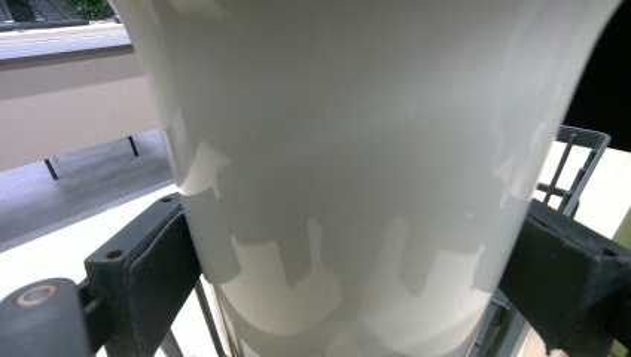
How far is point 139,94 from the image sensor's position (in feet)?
4.566

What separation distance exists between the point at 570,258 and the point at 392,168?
47 millimetres

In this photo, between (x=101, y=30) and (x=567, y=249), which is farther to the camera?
(x=101, y=30)

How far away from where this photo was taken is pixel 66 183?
1.723 metres

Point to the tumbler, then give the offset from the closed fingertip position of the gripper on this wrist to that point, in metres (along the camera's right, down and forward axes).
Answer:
(356, 171), offset (-0.004, -0.008, -0.067)

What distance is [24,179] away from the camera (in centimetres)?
178.0

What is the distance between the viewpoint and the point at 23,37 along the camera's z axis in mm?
1131

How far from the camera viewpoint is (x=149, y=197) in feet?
1.146

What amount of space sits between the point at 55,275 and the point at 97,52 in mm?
1288

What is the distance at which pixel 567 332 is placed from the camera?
0.066 meters

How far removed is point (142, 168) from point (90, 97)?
62.9 centimetres

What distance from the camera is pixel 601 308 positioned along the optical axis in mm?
63

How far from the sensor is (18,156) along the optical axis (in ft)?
3.860

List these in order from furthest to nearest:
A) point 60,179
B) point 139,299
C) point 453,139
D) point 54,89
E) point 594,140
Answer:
point 60,179 → point 54,89 → point 594,140 → point 139,299 → point 453,139

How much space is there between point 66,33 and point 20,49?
187mm

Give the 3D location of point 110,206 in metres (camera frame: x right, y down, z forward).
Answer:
(-0.973, 0.130, 1.525)

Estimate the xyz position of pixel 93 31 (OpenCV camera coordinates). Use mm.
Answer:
(-855, -565, 1231)

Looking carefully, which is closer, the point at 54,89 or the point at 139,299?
the point at 139,299
